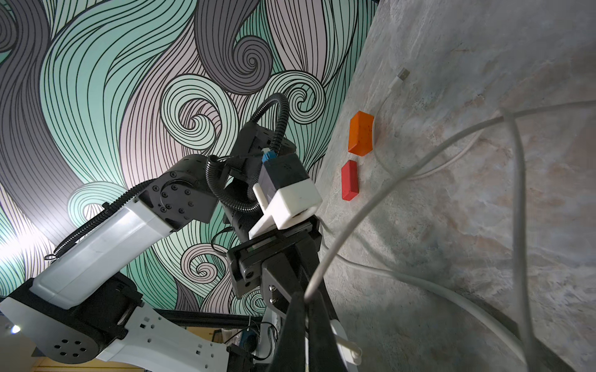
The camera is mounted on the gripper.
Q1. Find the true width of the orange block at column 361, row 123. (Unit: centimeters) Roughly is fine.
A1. approx. 3 centimeters

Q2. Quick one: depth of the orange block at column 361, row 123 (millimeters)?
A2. approx. 327 millimeters

